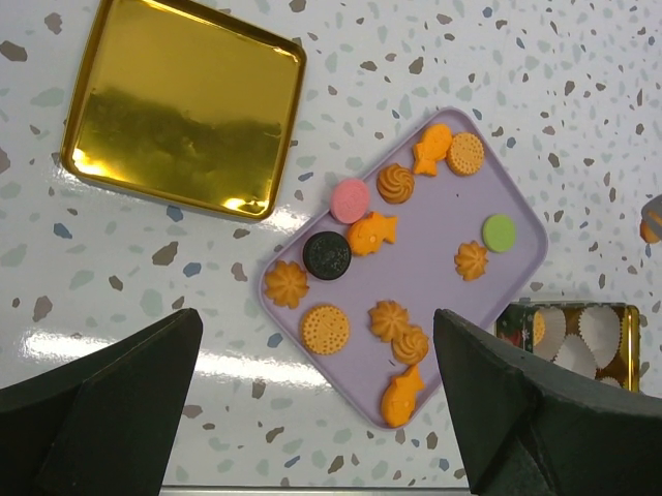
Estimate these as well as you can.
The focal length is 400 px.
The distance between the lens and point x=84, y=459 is 3.1 inches.
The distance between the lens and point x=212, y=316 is 14.1 inches.
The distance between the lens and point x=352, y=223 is 15.8 inches.
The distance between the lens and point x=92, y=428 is 3.2 inches.
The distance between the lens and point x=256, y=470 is 14.5 inches.
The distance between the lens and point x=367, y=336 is 16.0 inches.
